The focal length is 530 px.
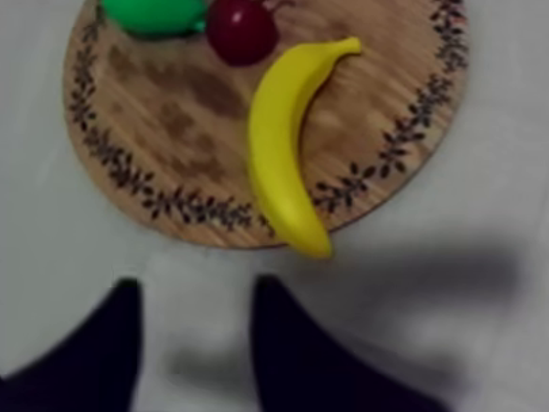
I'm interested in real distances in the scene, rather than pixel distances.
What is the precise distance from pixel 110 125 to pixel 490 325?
290 millimetres

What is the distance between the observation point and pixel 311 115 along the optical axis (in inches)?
13.30

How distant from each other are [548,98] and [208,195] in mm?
234

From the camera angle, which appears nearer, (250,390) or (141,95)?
(250,390)

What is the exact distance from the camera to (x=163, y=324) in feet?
1.09

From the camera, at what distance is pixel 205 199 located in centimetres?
33.6

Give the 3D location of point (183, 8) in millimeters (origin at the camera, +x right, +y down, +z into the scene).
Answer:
(-62, -139, 350)

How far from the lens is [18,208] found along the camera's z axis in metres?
0.38

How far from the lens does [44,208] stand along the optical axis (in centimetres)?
37.5

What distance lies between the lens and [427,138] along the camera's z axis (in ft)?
1.01

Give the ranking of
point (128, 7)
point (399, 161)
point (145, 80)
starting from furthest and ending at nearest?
1. point (145, 80)
2. point (128, 7)
3. point (399, 161)

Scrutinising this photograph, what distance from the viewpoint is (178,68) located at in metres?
0.37

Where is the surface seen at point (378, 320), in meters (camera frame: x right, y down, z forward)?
(0.062, 0.068, 0.304)

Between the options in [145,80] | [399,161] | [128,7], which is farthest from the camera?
[145,80]

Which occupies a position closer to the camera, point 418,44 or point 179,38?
point 418,44

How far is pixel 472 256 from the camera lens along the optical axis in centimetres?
29.9

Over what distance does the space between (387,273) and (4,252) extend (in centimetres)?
28.6

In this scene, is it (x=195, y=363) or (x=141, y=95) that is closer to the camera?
(x=195, y=363)

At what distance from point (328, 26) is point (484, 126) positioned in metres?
0.12

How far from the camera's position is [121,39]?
1.271 feet

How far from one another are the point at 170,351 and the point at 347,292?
0.12 metres

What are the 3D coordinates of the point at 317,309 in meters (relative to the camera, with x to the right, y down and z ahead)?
(0.027, 0.062, 0.313)

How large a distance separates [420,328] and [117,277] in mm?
202
